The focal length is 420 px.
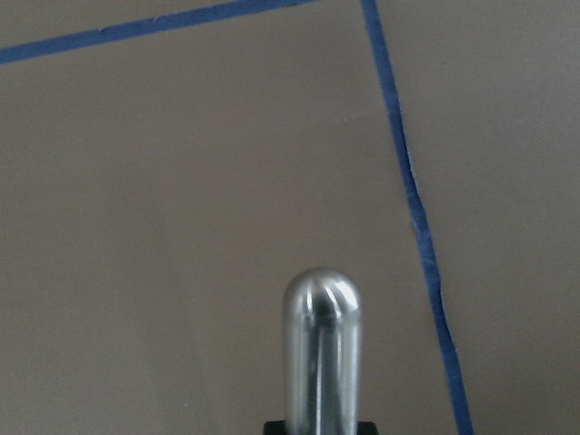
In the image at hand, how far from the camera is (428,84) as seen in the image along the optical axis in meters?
0.275

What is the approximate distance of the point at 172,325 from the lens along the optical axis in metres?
0.260

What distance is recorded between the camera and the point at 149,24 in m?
0.269

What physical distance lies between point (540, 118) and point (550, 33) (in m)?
0.059

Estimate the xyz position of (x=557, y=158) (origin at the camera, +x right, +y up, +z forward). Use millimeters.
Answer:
(176, 41, 276)

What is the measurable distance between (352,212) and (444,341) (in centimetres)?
10.1

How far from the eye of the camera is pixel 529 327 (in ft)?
0.891

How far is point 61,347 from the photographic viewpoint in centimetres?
26.0

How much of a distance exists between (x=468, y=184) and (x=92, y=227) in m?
0.240

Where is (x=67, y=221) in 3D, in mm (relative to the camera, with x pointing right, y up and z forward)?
(-139, -1, 262)

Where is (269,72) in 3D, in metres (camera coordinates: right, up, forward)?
(-0.013, 0.095, 0.271)

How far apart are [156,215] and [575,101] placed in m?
0.284

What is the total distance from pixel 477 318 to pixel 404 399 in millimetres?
69

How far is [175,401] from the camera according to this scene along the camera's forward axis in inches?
10.22

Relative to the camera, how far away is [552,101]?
0.911 ft

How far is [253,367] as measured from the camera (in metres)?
0.261

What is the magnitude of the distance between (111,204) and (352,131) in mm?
158

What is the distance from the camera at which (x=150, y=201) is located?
0.263m
